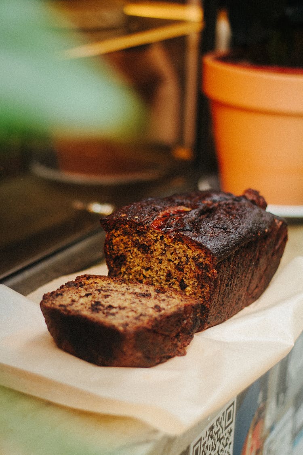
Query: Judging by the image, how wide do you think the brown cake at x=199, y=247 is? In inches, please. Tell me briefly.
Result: The brown cake at x=199, y=247 is approximately 5 in in width.
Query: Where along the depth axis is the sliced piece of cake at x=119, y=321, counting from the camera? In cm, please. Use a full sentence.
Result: The sliced piece of cake at x=119, y=321 lies at roughly 52 cm from the camera.
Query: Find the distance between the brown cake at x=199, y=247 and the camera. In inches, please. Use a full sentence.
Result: In this image, the depth of the brown cake at x=199, y=247 is roughly 23 in.
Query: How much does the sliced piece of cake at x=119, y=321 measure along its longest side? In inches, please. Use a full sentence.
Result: In the real world, the longest dimension of the sliced piece of cake at x=119, y=321 is about 5 in.
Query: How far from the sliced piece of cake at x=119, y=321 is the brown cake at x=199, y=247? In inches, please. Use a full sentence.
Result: In the real scene, the brown cake at x=199, y=247 and the sliced piece of cake at x=119, y=321 are separated by 4 in, point to point.
